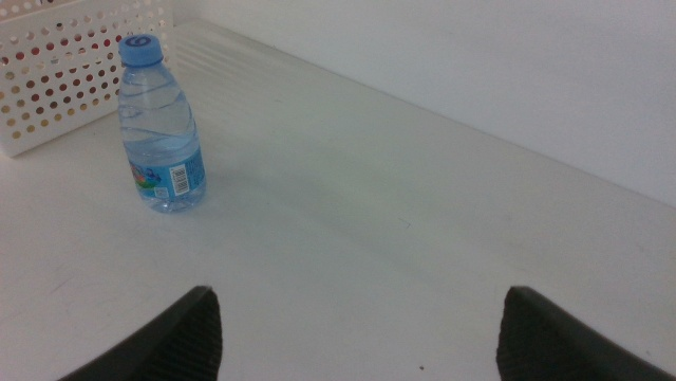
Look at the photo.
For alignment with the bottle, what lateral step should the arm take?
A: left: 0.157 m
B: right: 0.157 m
A

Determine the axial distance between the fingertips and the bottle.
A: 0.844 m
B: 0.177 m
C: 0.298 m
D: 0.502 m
C

